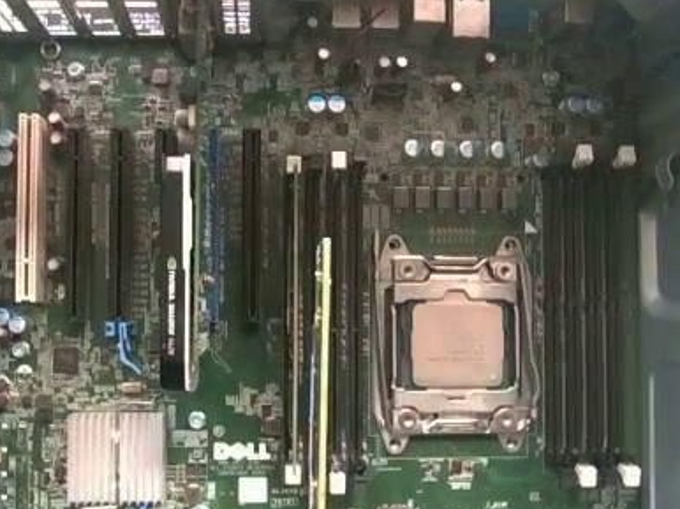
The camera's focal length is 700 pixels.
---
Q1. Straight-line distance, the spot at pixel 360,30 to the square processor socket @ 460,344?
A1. Just about 15.3cm.

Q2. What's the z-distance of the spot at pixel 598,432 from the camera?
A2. Approximately 34.0cm.

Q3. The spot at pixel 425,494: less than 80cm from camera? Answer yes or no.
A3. yes

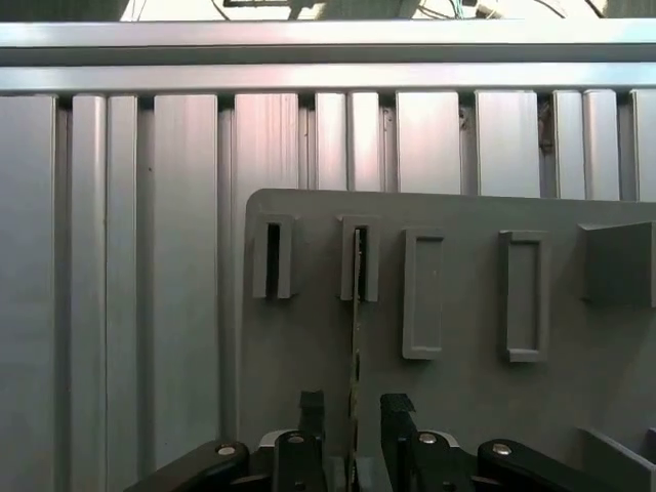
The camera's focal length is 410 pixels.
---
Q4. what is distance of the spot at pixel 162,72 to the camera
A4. Close to 20.0cm.

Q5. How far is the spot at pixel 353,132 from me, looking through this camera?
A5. Estimated at 20.0cm.

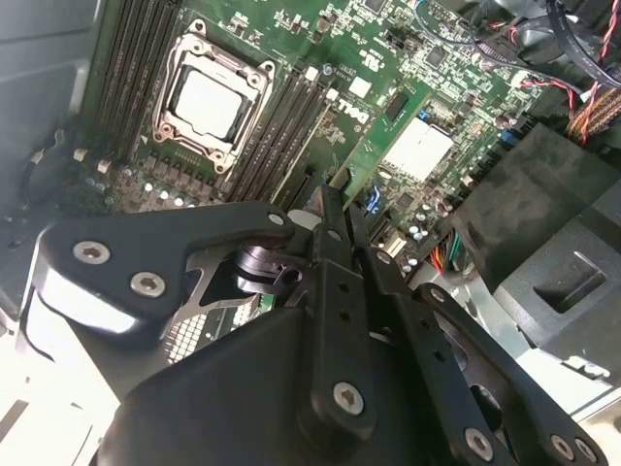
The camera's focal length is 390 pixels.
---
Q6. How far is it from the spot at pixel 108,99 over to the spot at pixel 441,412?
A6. My estimate is 32.8cm.

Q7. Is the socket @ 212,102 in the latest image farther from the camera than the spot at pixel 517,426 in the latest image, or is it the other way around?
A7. The socket @ 212,102 in the latest image sits farther back.

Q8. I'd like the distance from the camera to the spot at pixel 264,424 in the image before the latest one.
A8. About 18.7cm.

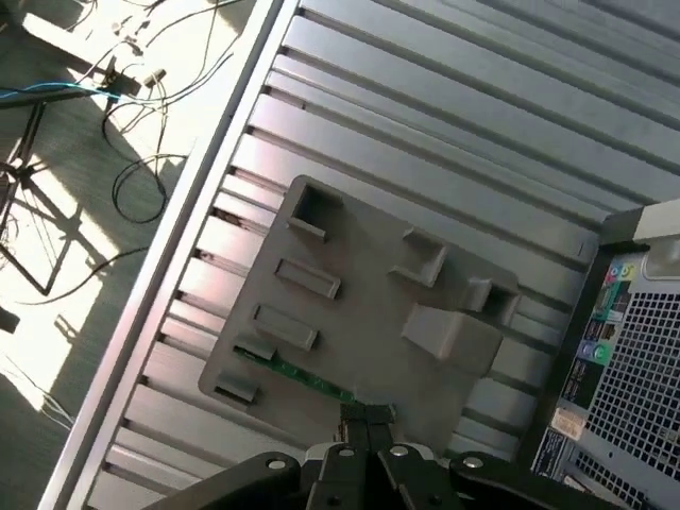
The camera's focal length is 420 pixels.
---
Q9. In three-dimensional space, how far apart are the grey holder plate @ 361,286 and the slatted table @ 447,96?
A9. Just about 18.9cm.

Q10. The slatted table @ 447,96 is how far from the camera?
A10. 38.0cm, roughly.

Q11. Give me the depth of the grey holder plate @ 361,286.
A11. Close to 36.4cm.

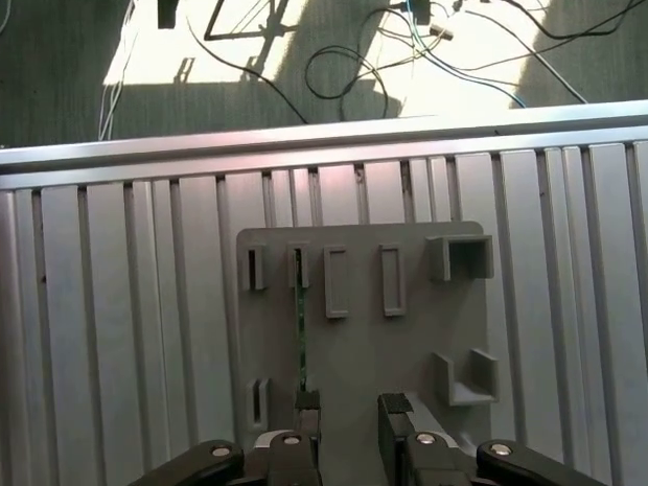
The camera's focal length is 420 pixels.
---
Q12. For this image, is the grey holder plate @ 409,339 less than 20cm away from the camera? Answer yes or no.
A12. no

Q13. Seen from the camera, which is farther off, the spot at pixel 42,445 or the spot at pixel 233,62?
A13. I'd go with the spot at pixel 233,62.

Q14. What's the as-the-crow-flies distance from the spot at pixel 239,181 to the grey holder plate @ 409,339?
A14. Somewhere around 19.5cm.

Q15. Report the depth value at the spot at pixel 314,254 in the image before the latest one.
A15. It's roughly 36.4cm from the lens.

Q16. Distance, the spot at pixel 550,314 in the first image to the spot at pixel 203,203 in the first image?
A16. About 17.4cm.

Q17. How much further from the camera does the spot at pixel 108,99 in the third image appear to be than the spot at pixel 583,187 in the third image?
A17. Roughly 8.8cm.

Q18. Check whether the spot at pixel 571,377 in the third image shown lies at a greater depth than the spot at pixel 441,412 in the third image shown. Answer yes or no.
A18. yes

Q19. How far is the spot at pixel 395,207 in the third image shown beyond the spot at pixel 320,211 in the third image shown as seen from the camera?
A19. Something like 19.7cm.

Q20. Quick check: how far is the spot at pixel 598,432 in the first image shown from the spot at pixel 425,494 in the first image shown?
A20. I'd say 8.7cm.

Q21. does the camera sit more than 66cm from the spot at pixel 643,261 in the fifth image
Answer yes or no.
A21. no

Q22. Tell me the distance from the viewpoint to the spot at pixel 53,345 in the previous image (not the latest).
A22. Looks like 118.2cm.

